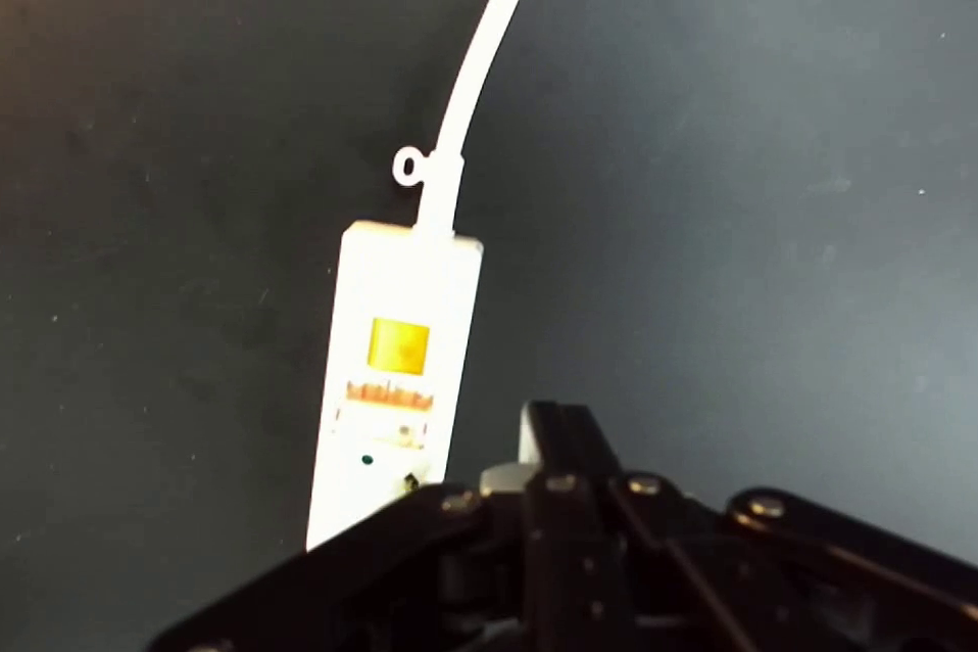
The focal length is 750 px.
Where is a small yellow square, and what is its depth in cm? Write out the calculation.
Pixel: (396, 351)
Opposite edges: (369, 342), (426, 351)
Apparent size = √((426 - 369)² + (351 - 342)²) = 58 px
Actual size ≈ 2.1 cm
Distance = focal length × actual size / apparent size = 750 × 2.1 / 58 = 27.2 cm
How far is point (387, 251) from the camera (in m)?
0.264
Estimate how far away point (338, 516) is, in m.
0.302
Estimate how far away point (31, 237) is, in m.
0.310
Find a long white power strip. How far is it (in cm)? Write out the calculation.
Pixel: (409, 267)
Opposite edges: (339, 264), (477, 283)
Apparent size = √((477 - 339)² + (283 - 264)²) = 139 px
Actual size ≈ 5.0 cm
Distance = focal length × actual size / apparent size = 750 × 5.0 / 139 = 27.0 cm
